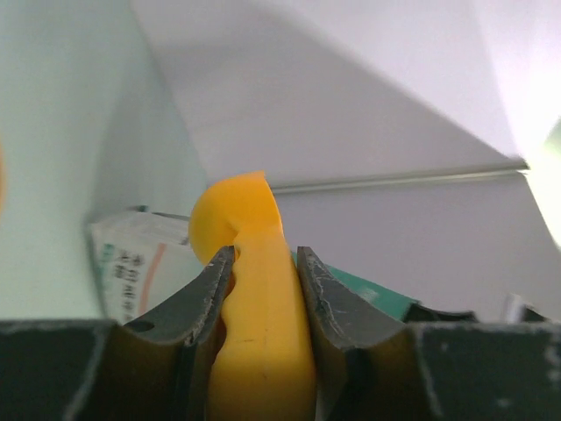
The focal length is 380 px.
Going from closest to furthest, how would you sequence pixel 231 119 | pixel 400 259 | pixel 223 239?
pixel 223 239, pixel 231 119, pixel 400 259

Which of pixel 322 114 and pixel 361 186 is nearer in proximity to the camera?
pixel 322 114

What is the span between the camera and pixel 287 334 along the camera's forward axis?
0.090 meters

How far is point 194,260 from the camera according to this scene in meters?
0.426

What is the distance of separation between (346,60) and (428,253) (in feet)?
1.837

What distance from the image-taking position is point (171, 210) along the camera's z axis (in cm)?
79.2

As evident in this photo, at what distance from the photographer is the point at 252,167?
1.076 m

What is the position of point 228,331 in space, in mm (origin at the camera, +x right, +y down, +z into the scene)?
(-13, 30, 93)

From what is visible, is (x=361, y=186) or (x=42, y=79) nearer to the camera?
(x=42, y=79)

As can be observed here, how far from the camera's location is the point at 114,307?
1.582ft

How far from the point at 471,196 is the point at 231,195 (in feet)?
3.570

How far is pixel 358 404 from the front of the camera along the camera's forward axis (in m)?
0.061

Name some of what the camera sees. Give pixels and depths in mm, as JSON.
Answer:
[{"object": "bag", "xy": [129, 263], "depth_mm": 450}]

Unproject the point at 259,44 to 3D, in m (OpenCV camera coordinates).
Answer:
(-0.042, -0.325, 0.735)

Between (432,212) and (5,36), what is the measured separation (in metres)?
1.029

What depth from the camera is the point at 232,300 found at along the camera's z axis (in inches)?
4.16

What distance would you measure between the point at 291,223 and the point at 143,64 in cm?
59.1

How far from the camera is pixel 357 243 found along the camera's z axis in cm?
106.0
